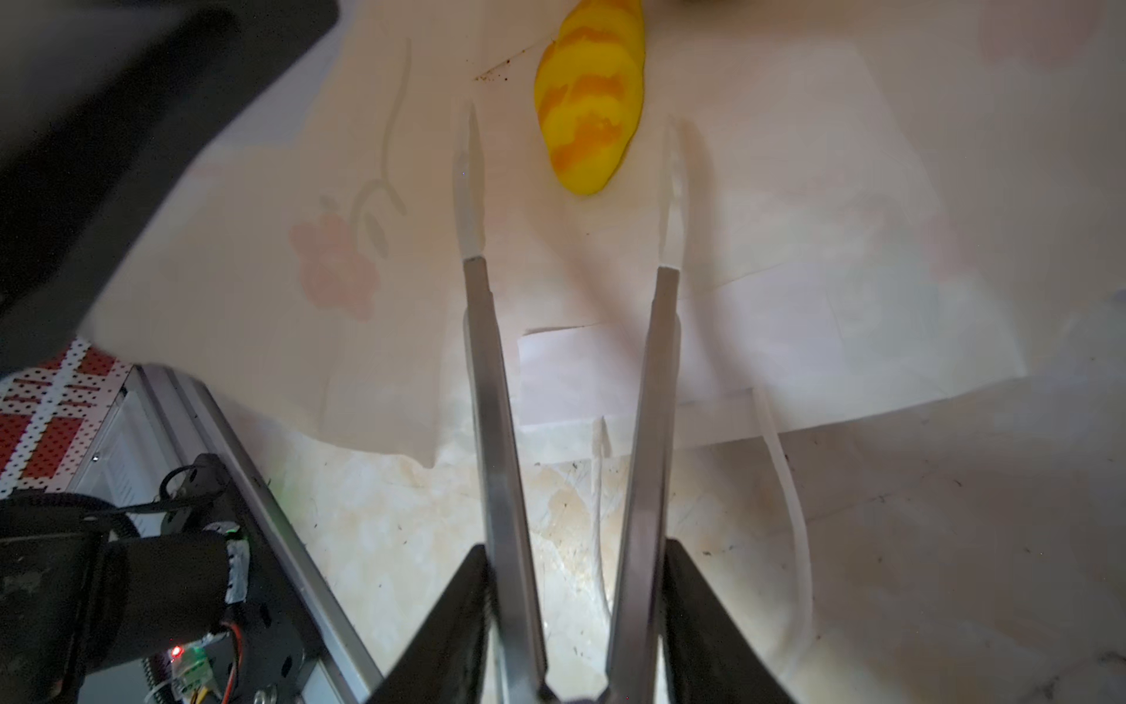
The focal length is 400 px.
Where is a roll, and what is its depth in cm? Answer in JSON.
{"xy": [590, 103], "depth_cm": 19.2}
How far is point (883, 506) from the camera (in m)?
0.141
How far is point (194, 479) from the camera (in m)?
0.303
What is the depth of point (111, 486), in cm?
38.6
